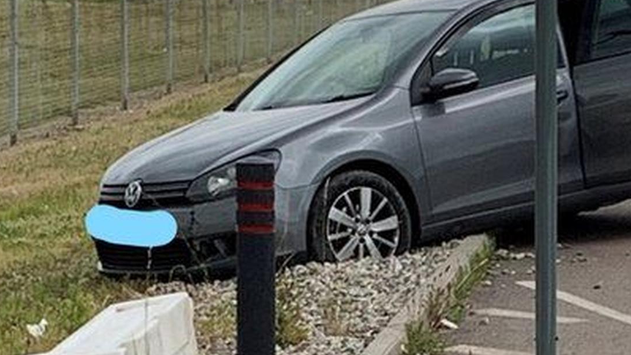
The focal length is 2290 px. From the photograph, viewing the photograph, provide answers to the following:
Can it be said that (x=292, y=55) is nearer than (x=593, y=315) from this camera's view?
No

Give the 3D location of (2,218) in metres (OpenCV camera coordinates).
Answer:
(-1.99, 0.26, 14.73)

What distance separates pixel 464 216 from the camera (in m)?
12.7

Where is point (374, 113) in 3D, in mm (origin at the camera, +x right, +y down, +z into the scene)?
(317, -346, 12448)

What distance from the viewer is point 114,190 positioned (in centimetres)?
1226

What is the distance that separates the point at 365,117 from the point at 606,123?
1574 millimetres

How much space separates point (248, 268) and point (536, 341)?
1.53 meters

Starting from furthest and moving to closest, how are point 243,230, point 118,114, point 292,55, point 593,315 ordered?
point 118,114
point 292,55
point 593,315
point 243,230

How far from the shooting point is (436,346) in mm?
10196

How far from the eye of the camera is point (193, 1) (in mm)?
26296

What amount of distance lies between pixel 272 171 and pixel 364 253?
4.44 meters

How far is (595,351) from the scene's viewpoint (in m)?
10.2

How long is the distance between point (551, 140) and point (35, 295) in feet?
12.2

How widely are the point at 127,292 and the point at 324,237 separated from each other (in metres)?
1.11

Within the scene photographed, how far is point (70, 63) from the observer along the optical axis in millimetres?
21411

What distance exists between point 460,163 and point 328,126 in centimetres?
84

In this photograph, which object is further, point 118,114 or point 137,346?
point 118,114

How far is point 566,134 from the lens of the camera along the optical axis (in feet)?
42.5

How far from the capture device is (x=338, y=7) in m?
34.2

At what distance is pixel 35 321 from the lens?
34.7 ft

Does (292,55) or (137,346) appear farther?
(292,55)

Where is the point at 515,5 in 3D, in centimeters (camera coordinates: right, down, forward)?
(116, -100, 1323)

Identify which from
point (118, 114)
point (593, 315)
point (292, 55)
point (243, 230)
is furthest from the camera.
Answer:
point (118, 114)
